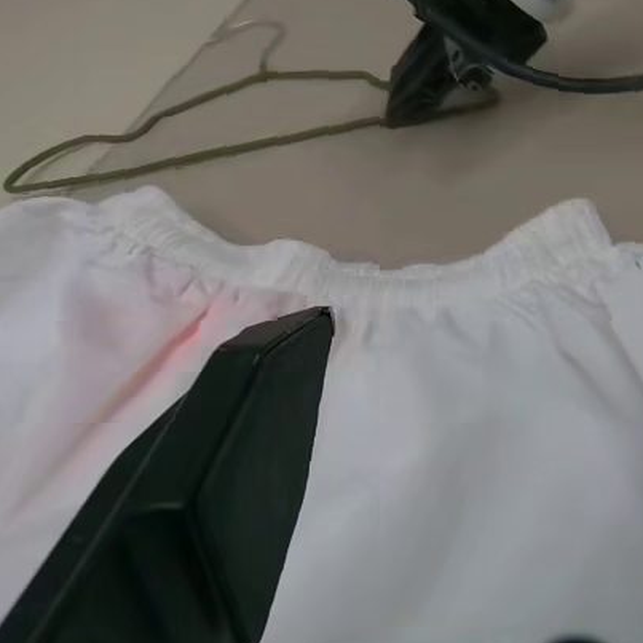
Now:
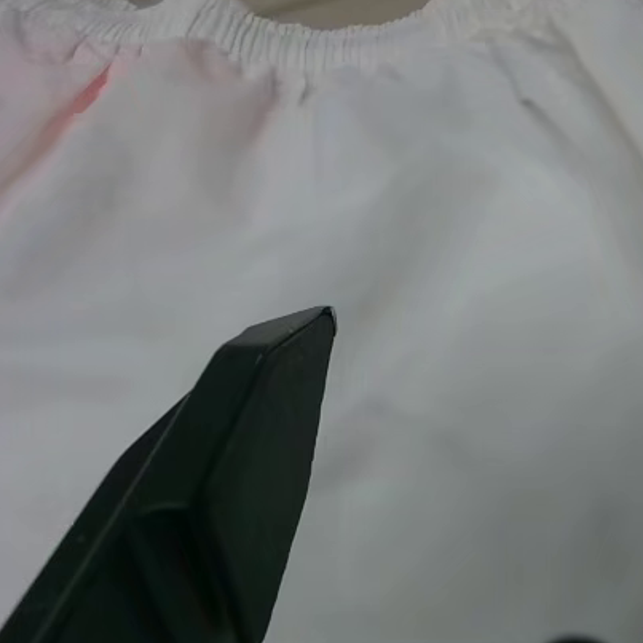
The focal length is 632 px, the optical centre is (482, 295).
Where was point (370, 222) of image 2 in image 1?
[422, 472]
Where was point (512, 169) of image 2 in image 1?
[551, 424]
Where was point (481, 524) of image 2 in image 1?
out of view
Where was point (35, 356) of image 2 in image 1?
hidden
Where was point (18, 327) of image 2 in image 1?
hidden
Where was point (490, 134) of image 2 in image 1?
[532, 386]
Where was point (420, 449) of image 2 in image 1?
out of view
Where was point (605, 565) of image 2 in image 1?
out of view
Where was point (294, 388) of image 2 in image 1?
on the gripper
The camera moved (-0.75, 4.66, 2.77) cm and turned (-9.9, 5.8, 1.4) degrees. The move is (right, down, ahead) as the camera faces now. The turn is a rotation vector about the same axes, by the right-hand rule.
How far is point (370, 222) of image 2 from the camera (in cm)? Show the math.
Same point in image 1: (422, 472)
Lens distortion: small
Corrected for the turn = (422, 472) rotated by (9.9, -5.8, -1.4) degrees = (362, 362)
Parallax in y = 362 − 222 = 140 px
Pixels from centre = 362 − 295 = 67 px
Depth = (focal length × move down − pixels from centre × move ahead) / parallax = (632 × 4.66 − 67 × 2.77) / 140 = (2945.12 − 185.59) / 140 = 2759.53 / 140 = 19.7 cm
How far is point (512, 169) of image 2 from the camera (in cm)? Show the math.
Same point in image 1: (551, 424)
Lens distortion: small
Corrected for the turn = (551, 424) rotated by (9.9, -5.8, -1.4) degrees = (488, 312)
Parallax in y = 312 − 169 = 143 px
Pixels from centre = 312 − 295 = 17 px
Depth = (focal length × move down − pixels from centre × move ahead) / parallax = (632 × 4.66 − 17 × 2.77) / 143 = (2945.12 − 47.09) / 143 = 2898.03 / 143 = 20.3 cm
